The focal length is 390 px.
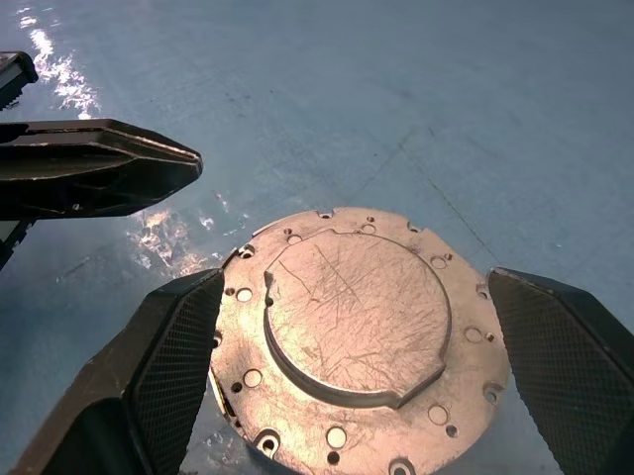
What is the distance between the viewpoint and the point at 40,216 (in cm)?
12.4

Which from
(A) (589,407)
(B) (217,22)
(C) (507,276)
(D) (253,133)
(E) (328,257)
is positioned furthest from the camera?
(B) (217,22)

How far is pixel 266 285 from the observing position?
11.9 cm

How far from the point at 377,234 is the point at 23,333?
153 mm

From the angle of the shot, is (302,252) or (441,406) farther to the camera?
(302,252)

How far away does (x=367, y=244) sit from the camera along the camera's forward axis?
0.119 metres

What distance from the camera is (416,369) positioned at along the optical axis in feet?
0.328

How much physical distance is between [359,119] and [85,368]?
22.7cm

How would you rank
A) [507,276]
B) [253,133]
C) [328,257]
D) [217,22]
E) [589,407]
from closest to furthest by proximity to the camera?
[589,407]
[507,276]
[328,257]
[253,133]
[217,22]

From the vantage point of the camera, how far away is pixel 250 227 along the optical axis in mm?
201

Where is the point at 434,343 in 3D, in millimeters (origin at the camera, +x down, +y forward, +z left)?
(28, 101, -31)

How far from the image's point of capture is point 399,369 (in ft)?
0.327

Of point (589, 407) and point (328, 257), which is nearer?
point (589, 407)

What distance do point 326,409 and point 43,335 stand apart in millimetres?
134

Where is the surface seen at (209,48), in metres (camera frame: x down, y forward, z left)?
(-0.148, 0.303, 0.081)

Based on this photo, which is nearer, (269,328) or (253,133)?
(269,328)

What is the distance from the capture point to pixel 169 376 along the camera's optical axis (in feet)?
0.228

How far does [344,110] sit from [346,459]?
0.720 ft

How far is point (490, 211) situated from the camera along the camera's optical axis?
0.690ft

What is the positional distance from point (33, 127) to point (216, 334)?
8.9 centimetres

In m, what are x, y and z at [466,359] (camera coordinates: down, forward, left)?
(0.033, 0.104, -0.041)

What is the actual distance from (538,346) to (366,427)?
0.043 metres

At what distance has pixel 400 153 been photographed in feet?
0.776
